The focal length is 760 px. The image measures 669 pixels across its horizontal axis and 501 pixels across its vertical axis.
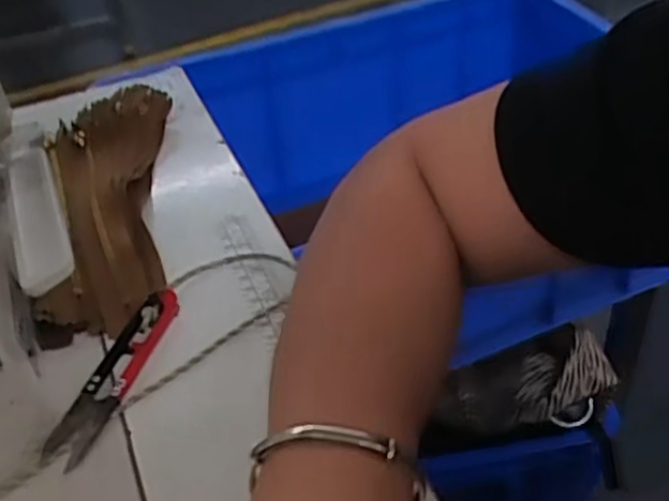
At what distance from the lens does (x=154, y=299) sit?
39.6 cm

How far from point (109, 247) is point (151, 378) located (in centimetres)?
9.2

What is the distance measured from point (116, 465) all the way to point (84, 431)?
0.080ft

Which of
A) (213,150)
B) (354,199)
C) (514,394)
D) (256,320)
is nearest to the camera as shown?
(354,199)

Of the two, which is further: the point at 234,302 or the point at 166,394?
the point at 234,302

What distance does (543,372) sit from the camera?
0.808 metres

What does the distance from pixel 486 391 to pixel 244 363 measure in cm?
48.7

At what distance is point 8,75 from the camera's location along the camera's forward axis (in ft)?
7.542

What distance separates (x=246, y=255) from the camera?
431 mm

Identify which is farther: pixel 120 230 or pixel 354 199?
pixel 120 230

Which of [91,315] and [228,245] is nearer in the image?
[91,315]

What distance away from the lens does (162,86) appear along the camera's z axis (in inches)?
22.63

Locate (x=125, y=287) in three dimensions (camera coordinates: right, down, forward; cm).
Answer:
(-11.0, 2.0, 40.7)

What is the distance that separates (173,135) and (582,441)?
542mm

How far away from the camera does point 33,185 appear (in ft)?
1.270

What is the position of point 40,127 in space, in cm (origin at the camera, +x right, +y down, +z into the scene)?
(-20.6, -8.6, 54.3)

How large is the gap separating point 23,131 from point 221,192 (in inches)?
7.15

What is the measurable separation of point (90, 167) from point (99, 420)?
0.191 m

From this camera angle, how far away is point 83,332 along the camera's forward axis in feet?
1.309

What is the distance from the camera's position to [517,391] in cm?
80.4

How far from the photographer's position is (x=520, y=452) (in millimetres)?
790

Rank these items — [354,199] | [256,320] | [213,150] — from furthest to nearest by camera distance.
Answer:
[213,150]
[256,320]
[354,199]

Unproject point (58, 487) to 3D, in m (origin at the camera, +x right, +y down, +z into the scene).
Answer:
(-0.119, 0.103, 0.334)
